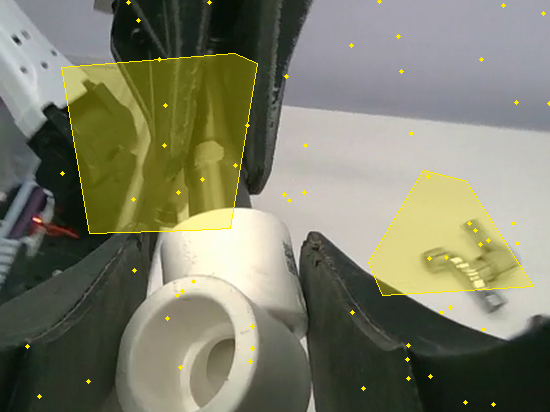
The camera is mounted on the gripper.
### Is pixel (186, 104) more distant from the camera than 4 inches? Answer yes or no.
Yes

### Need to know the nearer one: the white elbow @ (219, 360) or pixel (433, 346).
Pixel (433, 346)

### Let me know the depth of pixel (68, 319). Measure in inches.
3.1 inches

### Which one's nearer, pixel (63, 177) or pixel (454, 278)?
Pixel (63, 177)

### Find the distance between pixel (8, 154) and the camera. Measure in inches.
22.8 inches

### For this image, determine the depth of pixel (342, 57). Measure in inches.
29.0 inches

